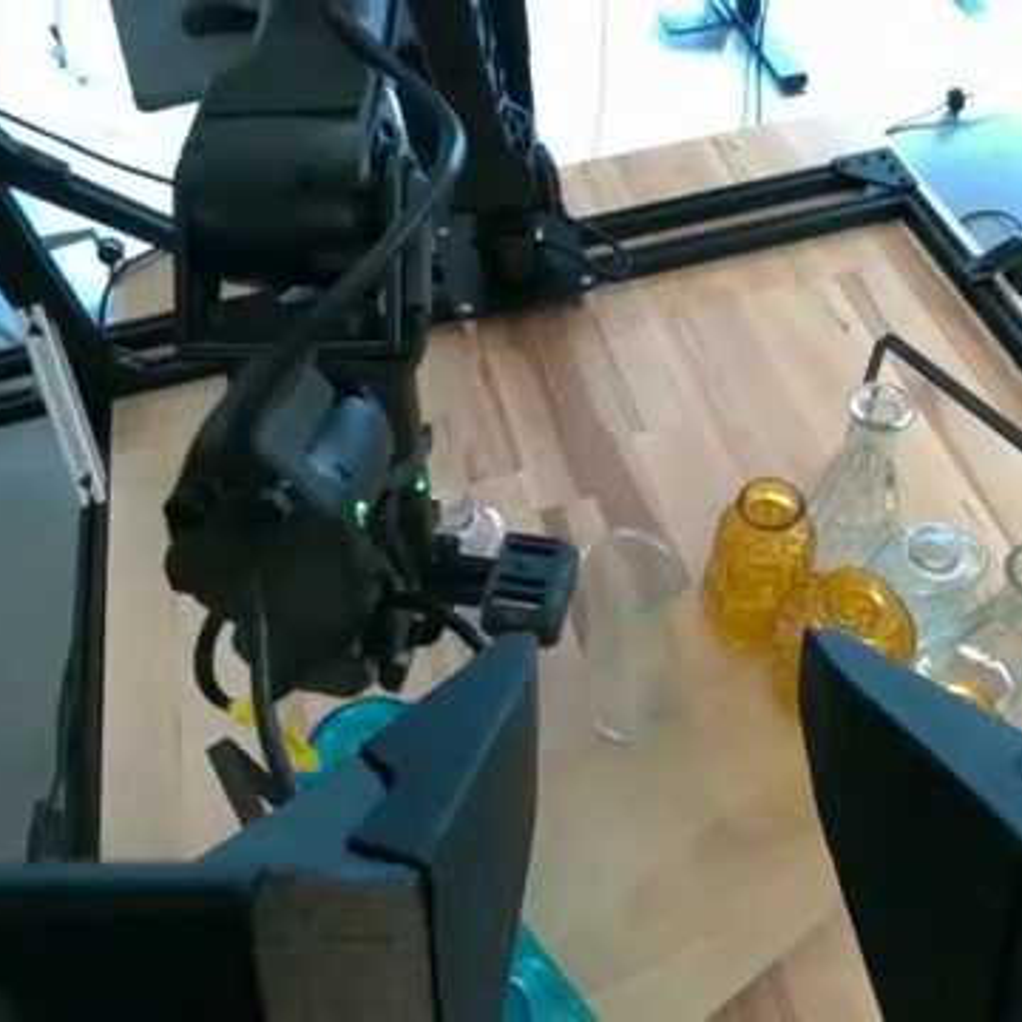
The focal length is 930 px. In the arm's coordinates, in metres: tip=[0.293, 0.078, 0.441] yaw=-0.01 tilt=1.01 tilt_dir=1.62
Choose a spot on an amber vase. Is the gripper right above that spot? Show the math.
Amber vase: at (759, 555)
Going straight down, the gripper lands: below the image
Gap right in the image ≈ 0.053 m
Gap up in the image ≈ 0.230 m
Image right, in the arm's axes = (cos(yaw), sin(yaw)) = (cos(-0.01), sin(-0.01)) = (1.000, -0.010)
Image up, in the arm's axes = (-sin(yaw), cos(yaw)) = (0.010, 1.000)
Move = gap right * image right + gap up * image up = 0.053 * (1.000, -0.010) + 0.230 * (0.010, 1.000) = (0.055, 0.229) m
Goal = tip + move = (0.293, 0.078) + (0.055, 0.229) = (0.348, 0.307) m
Distance to move = sqrt(0.055^2 + 0.229^2) = 0.236 m
Lined up (within 0.02 m)? 0.236 >= 0.02, so no
